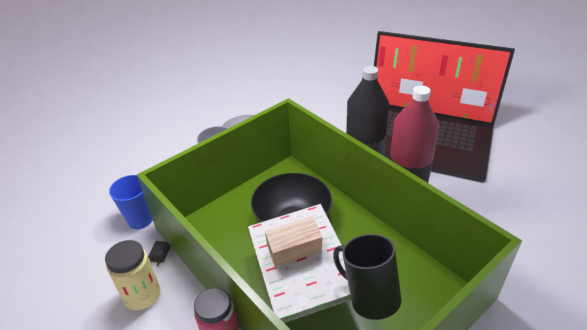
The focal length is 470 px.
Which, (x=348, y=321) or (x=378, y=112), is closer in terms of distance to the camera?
(x=348, y=321)

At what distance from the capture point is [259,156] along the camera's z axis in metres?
1.140

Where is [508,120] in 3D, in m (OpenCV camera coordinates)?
(0.597, -0.123, 1.298)

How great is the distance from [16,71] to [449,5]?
5.472ft

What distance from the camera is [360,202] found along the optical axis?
1.068 metres

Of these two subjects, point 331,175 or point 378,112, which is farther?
point 331,175

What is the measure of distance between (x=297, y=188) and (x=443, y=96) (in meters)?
0.505

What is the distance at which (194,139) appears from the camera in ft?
4.260

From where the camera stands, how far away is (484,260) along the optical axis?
84.1 centimetres

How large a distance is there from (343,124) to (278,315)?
0.679 meters

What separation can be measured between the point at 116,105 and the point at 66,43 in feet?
1.809

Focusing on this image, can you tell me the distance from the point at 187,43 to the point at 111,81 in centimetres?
33.4

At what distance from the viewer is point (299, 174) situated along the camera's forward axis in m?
1.075

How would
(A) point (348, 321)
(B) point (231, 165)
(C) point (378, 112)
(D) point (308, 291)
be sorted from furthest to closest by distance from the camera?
1. (B) point (231, 165)
2. (C) point (378, 112)
3. (A) point (348, 321)
4. (D) point (308, 291)

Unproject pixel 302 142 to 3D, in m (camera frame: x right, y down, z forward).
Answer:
(0.023, -0.055, 1.143)

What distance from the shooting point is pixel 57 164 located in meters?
1.242

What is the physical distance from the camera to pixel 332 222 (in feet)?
3.404

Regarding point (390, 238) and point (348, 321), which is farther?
point (390, 238)

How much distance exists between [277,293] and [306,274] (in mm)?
61

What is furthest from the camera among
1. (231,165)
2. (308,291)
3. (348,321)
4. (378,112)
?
(231,165)

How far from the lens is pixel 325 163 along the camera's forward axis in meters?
1.106

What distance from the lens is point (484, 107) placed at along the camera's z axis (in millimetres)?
1248

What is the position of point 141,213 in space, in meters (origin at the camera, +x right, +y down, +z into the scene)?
(-0.333, 0.107, 1.022)
